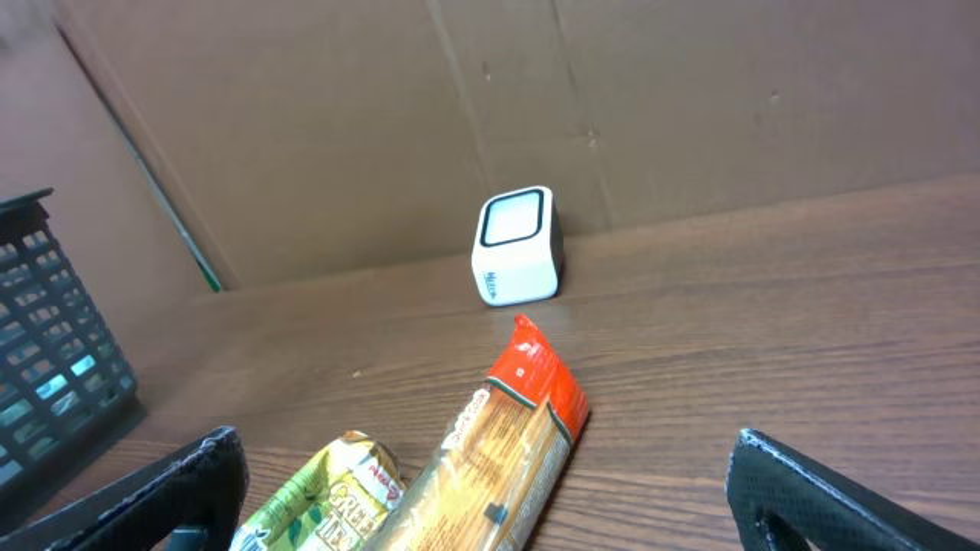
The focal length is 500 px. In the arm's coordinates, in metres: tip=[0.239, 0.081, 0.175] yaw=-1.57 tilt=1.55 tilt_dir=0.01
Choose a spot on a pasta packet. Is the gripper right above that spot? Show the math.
Pasta packet: pixel (475, 499)
Going straight down, the gripper lands: below the picture
Gap right in the picture ~ -0.056 m
Gap up in the picture ~ 0.118 m
Picture right, in the arm's axes = (cos(yaw), sin(yaw)) = (cos(-1.57), sin(-1.57)) = (0.001, -1.000)
Picture up, in the arm's axes = (-sin(yaw), cos(yaw)) = (1.000, 0.001)
Move = gap right * picture right + gap up * picture up = -0.056 * (0.001, -1.000) + 0.118 * (1.000, 0.001) = (0.118, 0.056) m
New position = tip + move = (0.239, 0.081) + (0.118, 0.056) = (0.357, 0.137) m
Distance to move = sqrt(0.118**2 + 0.056**2) = 0.131 m
Lined up (within 0.02 m)? 0.131 >= 0.02, so no
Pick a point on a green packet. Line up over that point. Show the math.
Green packet: pixel (331, 504)
Going straight down, the gripper lands: below the picture
Gap right in the picture ~ -0.157 m
Gap up in the picture ~ 0.147 m
Picture right, in the arm's axes = (cos(yaw), sin(yaw)) = (cos(-1.57), sin(-1.57)) = (0.001, -1.000)
Picture up, in the arm's axes = (-sin(yaw), cos(yaw)) = (1.000, 0.001)
Move = gap right * picture right + gap up * picture up = -0.157 * (0.001, -1.000) + 0.147 * (1.000, 0.001) = (0.147, 0.157) m
New position = tip + move = (0.239, 0.081) + (0.147, 0.157) = (0.386, 0.238) m
Distance to move = sqrt(0.147**2 + 0.157**2) = 0.215 m
Lined up already (within 0.02 m)? 0.215 >= 0.02, so no
